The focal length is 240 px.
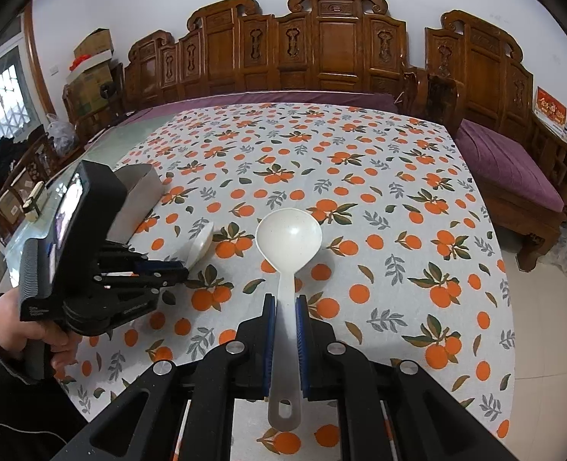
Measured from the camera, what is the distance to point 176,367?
65 millimetres

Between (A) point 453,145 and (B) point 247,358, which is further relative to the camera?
(A) point 453,145

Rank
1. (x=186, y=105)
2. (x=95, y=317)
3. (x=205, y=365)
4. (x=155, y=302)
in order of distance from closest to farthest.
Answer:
(x=205, y=365) < (x=95, y=317) < (x=155, y=302) < (x=186, y=105)

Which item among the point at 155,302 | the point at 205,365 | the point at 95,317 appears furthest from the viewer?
the point at 155,302

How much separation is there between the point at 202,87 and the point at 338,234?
152.2 cm

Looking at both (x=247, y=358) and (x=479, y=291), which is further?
(x=479, y=291)

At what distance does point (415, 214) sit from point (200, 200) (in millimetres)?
311

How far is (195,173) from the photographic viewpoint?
0.396 m

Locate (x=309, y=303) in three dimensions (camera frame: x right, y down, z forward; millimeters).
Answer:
(25, 69, 216)

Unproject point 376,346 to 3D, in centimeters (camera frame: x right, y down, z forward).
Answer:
(8.3, 10.2, 17.9)

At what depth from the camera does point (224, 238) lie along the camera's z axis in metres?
0.283

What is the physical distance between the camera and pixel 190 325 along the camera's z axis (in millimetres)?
209

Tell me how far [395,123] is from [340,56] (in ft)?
2.596

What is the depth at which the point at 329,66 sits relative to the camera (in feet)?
3.266

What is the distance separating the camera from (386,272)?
229 mm

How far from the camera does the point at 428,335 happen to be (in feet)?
0.576

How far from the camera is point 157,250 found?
11.10 inches

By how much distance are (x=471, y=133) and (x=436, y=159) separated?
59.0 cm

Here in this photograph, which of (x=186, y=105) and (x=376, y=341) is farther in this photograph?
(x=186, y=105)

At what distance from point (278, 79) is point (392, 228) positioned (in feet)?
3.992

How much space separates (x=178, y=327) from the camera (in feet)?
0.683

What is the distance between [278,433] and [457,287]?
0.758ft

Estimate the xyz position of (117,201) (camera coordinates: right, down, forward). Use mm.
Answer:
(-100, -19, 115)
